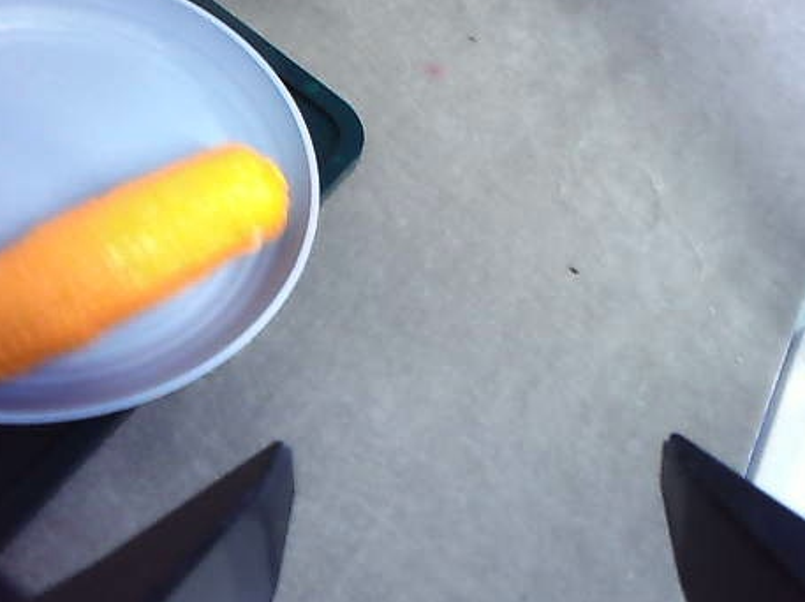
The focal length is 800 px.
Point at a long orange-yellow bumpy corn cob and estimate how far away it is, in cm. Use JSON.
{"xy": [143, 240], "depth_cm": 30.1}
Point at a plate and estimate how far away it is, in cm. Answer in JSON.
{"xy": [62, 78], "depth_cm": 34.8}
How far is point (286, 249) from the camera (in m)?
0.338
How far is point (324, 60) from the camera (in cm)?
41.8
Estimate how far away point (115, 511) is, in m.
0.293
